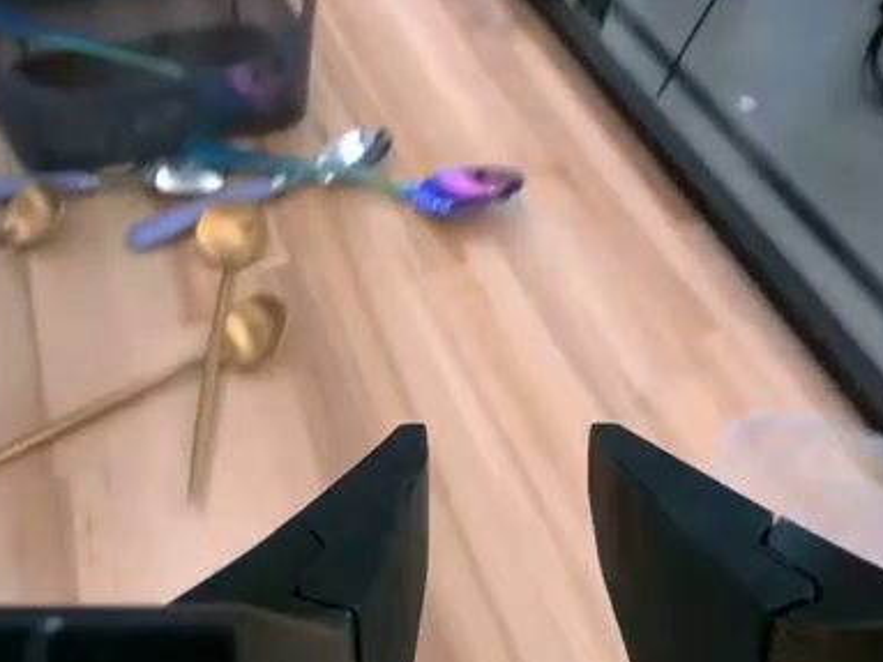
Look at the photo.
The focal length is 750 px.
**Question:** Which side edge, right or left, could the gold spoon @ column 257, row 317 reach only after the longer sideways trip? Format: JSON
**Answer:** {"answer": "right"}

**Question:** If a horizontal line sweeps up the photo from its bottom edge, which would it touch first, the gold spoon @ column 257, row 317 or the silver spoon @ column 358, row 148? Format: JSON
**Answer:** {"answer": "the gold spoon"}

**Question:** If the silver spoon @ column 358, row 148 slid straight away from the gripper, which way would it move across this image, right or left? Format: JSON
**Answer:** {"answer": "left"}

